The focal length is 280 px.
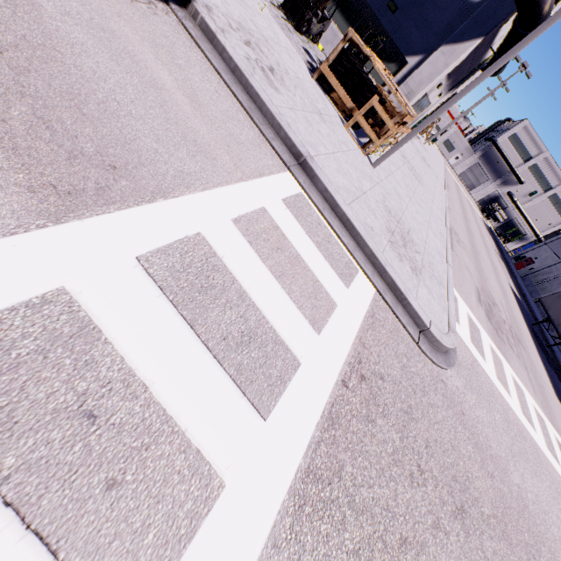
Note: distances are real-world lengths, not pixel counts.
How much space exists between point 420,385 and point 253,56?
24.9 feet

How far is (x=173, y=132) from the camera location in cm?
359

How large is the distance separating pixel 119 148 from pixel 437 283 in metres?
8.02

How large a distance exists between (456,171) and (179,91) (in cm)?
8124

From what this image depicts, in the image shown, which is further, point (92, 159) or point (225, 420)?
point (92, 159)

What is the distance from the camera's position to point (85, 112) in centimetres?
281

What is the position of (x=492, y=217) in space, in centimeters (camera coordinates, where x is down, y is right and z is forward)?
(-1391, 4698, 6225)

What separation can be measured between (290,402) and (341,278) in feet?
8.24

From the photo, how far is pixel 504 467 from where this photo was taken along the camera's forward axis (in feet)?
18.9

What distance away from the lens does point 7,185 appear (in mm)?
2045

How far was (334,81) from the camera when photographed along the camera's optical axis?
29.2ft

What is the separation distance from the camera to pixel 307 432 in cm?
283

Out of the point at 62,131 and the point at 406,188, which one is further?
the point at 406,188

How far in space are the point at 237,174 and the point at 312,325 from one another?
2429 millimetres

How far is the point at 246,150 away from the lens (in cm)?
464

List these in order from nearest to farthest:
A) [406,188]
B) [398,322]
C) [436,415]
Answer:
1. [436,415]
2. [398,322]
3. [406,188]

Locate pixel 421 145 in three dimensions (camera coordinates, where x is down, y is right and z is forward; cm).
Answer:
(-1408, 1463, 2917)

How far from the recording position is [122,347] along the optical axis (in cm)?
206

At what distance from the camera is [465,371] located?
22.7ft

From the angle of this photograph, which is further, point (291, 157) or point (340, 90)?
point (340, 90)

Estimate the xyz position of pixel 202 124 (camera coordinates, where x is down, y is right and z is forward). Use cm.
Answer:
(-229, -115, 411)

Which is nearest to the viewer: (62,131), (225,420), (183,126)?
(225,420)

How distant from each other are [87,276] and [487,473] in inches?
276
